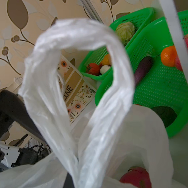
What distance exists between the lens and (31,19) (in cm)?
60.8

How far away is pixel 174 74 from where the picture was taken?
0.412 m

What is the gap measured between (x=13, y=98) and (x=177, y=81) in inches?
16.87

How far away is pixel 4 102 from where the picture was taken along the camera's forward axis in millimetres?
124

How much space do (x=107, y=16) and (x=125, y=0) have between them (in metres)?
0.164

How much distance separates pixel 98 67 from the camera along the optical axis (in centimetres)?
63.5

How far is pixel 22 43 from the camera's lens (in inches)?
24.00

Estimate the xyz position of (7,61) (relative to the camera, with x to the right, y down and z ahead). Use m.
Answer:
(-0.453, -0.161, 0.588)

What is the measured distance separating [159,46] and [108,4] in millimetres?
369

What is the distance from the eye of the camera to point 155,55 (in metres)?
0.491

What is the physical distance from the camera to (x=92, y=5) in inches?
29.11

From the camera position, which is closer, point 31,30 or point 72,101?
point 72,101

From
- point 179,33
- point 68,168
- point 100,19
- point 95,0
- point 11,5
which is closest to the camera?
point 68,168

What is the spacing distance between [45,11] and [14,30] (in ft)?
0.627

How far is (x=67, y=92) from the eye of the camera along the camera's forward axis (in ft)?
1.762

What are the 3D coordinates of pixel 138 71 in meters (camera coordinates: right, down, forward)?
(0.155, -0.077, 0.460)

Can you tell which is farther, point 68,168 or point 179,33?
point 179,33

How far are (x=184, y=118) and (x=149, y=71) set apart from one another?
0.850 ft

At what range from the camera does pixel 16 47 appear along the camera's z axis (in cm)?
59.7

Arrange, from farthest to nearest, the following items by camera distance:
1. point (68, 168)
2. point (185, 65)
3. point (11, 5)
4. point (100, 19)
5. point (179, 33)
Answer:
1. point (100, 19)
2. point (11, 5)
3. point (185, 65)
4. point (179, 33)
5. point (68, 168)

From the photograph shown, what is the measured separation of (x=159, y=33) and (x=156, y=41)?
0.081 ft

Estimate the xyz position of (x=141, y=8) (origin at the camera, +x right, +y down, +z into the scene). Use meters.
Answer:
(0.209, -0.358, 0.577)
